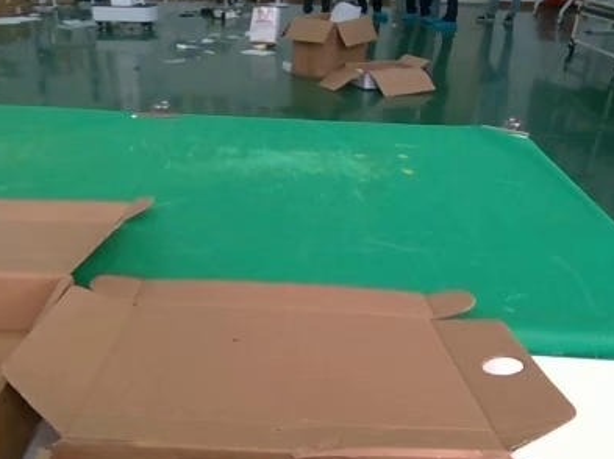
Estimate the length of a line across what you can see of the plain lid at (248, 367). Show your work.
Actual size: about 32.0 cm
Opposite edges: (12, 357), (549, 381)
Apparent size = sqrt((549 - 12)^2 + (381 - 357)^2) = 538 px
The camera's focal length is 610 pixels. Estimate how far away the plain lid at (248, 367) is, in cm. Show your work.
Depth = focal length * actual size / apparent size = 610 * 32.0 / 538 = 36.3 cm
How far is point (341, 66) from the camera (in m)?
3.619
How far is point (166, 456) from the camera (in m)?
0.312
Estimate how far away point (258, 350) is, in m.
0.408
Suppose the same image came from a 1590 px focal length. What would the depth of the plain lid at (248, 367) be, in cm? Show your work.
Depth = focal length * actual size / apparent size = 1590 * 32.0 / 538 = 94.6 cm
